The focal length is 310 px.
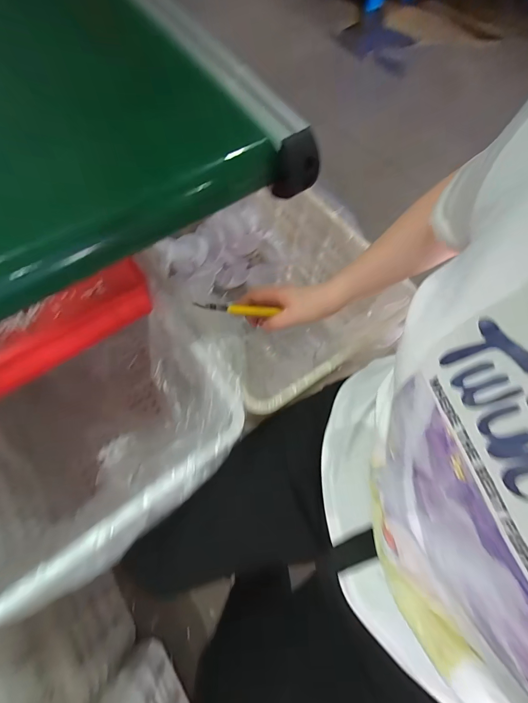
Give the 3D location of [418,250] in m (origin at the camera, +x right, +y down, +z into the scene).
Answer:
(0.195, -0.133, 0.390)

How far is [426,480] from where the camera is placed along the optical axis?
0.198m

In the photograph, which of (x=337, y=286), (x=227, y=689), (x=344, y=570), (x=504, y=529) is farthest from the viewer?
(x=227, y=689)

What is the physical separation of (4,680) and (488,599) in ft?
1.968

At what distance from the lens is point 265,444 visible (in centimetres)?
55.7

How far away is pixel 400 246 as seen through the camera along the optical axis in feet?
1.280

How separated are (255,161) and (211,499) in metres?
0.484

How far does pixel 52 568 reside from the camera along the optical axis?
34.6cm

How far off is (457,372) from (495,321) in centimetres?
3.3

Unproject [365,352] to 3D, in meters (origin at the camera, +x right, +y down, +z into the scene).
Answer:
(0.153, -0.004, 0.478)

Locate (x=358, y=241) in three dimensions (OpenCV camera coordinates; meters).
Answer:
(0.171, -0.209, 0.559)

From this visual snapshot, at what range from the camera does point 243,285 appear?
32.04 inches

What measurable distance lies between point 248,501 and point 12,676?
0.383 meters

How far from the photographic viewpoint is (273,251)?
0.786 m

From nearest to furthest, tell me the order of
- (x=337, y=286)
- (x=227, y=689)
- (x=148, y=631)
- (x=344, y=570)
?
(x=344, y=570) < (x=337, y=286) < (x=227, y=689) < (x=148, y=631)

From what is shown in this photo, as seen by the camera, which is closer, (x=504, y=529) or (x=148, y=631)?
(x=504, y=529)

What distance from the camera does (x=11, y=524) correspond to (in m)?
0.443

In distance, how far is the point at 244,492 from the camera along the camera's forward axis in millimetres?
516

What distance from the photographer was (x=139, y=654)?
2.533 ft

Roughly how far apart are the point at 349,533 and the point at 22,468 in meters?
0.539

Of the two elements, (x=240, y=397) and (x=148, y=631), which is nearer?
(x=240, y=397)

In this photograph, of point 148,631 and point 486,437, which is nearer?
point 486,437

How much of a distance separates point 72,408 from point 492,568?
709 mm
